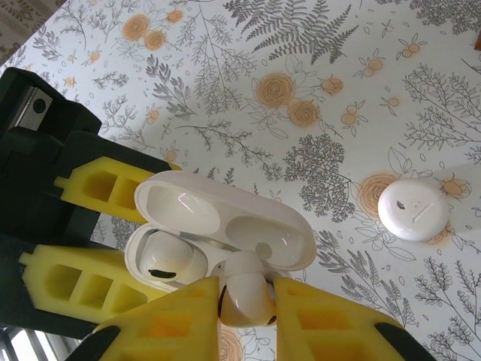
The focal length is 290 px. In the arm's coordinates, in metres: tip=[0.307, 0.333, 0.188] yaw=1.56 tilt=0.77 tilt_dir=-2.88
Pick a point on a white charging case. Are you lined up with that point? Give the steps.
White charging case: at (226, 226)
Where the gripper would land if lowered vertically: (246, 292)
Gap right in the picture: about -0.004 m
Gap up in the picture: about 0.019 m
Picture right, in the arm's axes = (cos(yaw), sin(yaw)) = (cos(1.56), sin(1.56)) = (0.011, 1.000)
Picture up, in the arm's axes = (-sin(yaw), cos(yaw)) = (-1.000, 0.011)
Move = gap right * picture right + gap up * picture up = -0.004 * (0.011, 1.000) + 0.019 * (-1.000, 0.011) = (-0.019, -0.004) m
New position = tip + move = (0.307, 0.333) + (-0.019, -0.004) = (0.288, 0.329) m
Distance to move = sqrt((-0.019)^2 + (-0.004)^2) = 0.019 m
Lined up (within 0.02 m)? 0.019 < 0.02, so yes
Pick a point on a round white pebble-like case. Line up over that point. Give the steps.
Round white pebble-like case: at (412, 208)
Where the gripper would land if lowered vertically: (246, 292)
Gap right in the picture: about 0.094 m
Gap up in the picture: about 0.049 m
Picture right, in the arm's axes = (cos(yaw), sin(yaw)) = (cos(1.56), sin(1.56)) = (0.011, 1.000)
Picture up, in the arm's axes = (-sin(yaw), cos(yaw)) = (-1.000, 0.011)
Move = gap right * picture right + gap up * picture up = 0.094 * (0.011, 1.000) + 0.049 * (-1.000, 0.011) = (-0.048, 0.095) m
New position = tip + move = (0.307, 0.333) + (-0.048, 0.095) = (0.259, 0.428) m
Distance to move = sqrt((-0.048)^2 + 0.095^2) = 0.106 m
Lined up before moving (within 0.02 m)? 0.106 >= 0.02, so no
